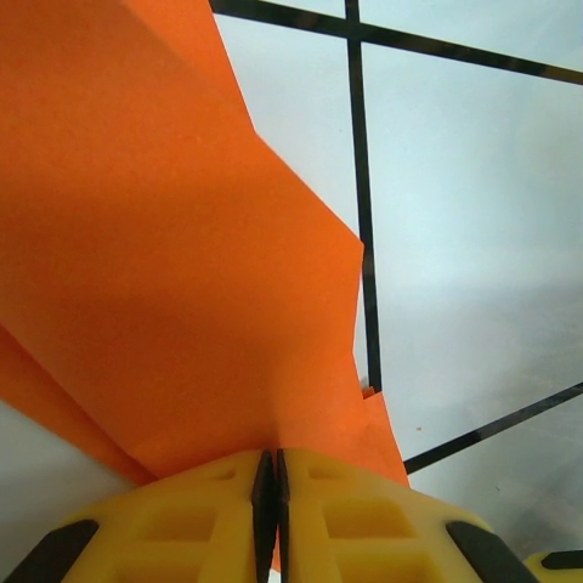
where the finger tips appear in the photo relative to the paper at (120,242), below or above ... Below
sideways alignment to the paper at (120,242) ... Left 0.023 m
